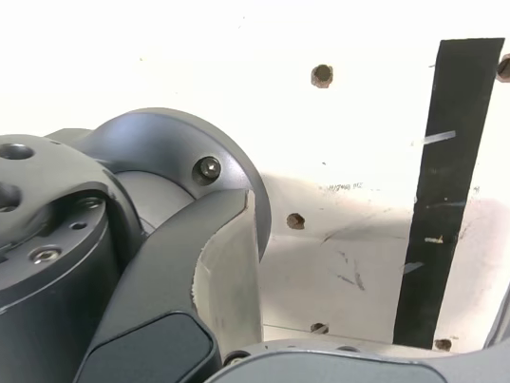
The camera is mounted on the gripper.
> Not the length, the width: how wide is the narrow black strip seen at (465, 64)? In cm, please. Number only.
2.0
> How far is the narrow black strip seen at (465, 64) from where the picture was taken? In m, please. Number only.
0.131
